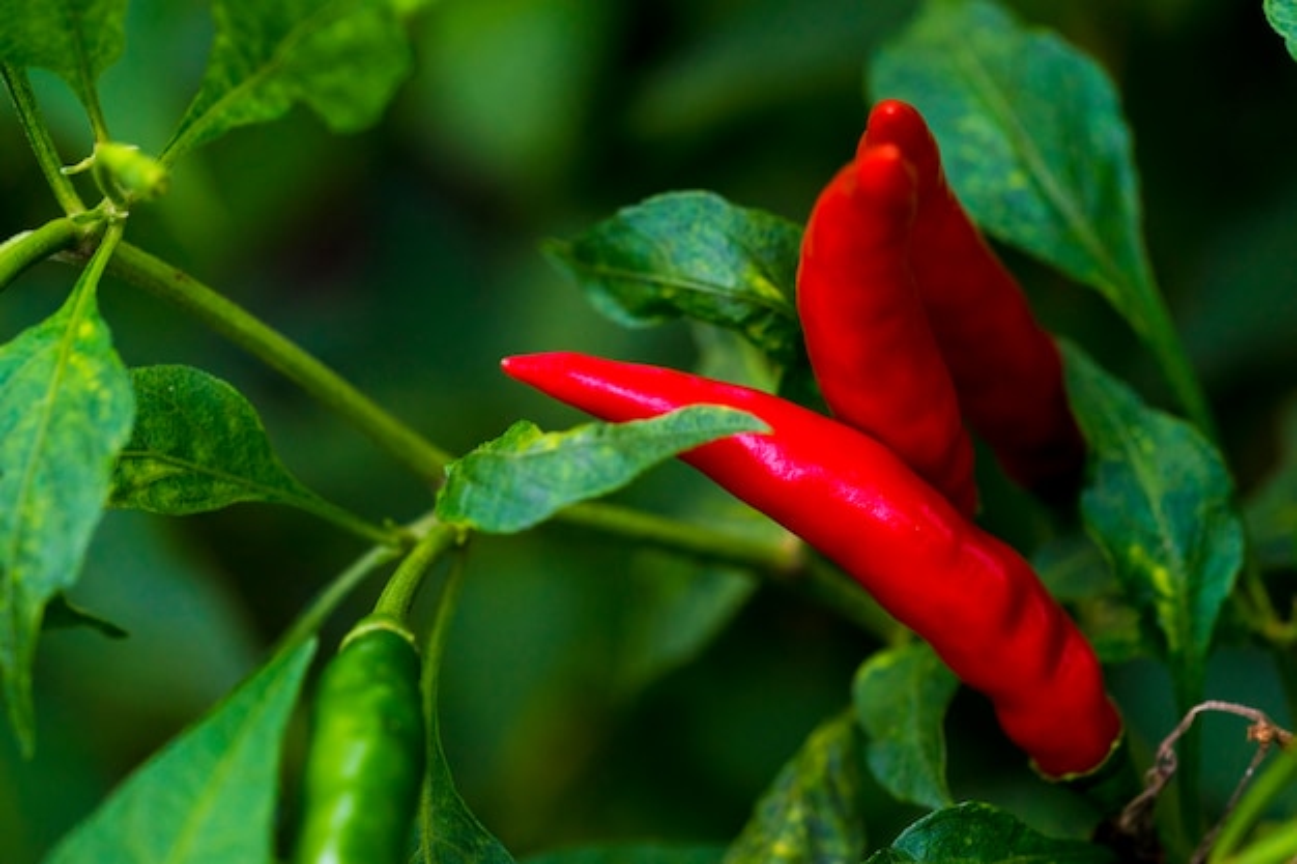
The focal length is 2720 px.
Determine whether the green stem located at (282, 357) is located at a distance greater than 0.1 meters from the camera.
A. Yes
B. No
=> A
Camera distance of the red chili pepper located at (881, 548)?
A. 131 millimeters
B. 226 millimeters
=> B
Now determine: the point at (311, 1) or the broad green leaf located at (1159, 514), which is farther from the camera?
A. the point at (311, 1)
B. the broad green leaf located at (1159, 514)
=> B
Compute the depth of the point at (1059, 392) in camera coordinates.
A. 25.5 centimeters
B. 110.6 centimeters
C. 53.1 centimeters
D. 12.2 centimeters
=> A
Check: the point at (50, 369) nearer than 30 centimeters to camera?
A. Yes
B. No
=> A
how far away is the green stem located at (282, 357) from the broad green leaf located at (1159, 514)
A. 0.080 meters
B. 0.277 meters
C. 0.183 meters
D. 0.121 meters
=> A
